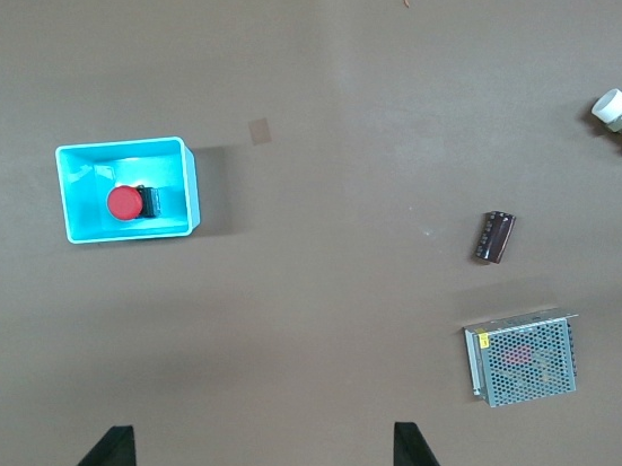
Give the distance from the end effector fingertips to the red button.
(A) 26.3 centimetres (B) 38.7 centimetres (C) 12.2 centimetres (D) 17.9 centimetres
B
